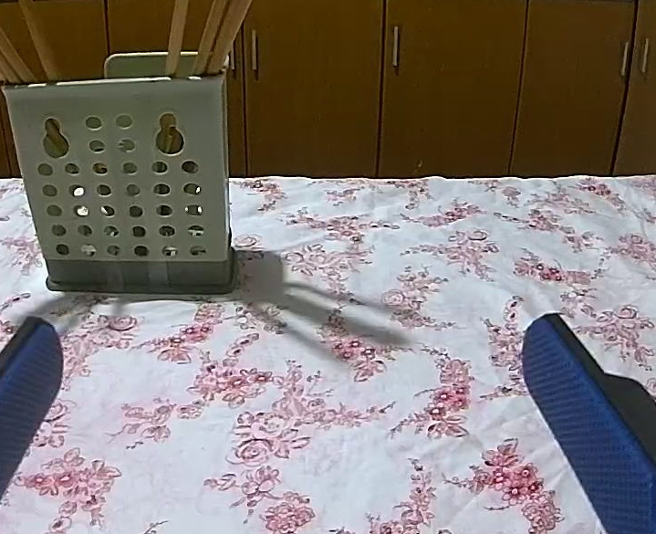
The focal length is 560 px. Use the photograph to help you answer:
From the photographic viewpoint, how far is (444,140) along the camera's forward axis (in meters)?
1.604

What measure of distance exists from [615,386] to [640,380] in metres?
0.247

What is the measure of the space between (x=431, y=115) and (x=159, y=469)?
1467 millimetres

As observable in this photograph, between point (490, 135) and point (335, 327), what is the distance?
141.7 centimetres

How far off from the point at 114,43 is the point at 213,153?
51.10 inches

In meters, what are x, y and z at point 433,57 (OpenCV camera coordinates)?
(0.302, -0.572, 1.465)

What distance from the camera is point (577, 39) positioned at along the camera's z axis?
1.450 metres

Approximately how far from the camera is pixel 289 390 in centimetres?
29.4

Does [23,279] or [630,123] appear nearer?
[23,279]

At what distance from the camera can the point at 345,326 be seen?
342 millimetres

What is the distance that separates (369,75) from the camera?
1482 mm

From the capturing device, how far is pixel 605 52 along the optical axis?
1.474 metres

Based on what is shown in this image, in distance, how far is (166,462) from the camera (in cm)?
24.8

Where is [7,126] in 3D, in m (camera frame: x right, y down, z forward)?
(-0.982, -0.399, 1.478)

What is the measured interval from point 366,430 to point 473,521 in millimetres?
73

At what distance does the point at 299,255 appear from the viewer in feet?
1.345

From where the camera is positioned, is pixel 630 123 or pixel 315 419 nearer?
pixel 315 419

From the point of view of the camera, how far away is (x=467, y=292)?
37.7cm

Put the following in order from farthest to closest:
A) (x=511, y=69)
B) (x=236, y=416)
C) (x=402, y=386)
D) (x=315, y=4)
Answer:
(x=511, y=69) → (x=315, y=4) → (x=402, y=386) → (x=236, y=416)

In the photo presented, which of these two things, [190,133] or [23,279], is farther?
[23,279]

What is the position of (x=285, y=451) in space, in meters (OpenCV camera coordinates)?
(-0.019, 0.089, 0.260)

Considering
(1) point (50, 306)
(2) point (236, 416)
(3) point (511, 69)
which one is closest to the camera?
(2) point (236, 416)
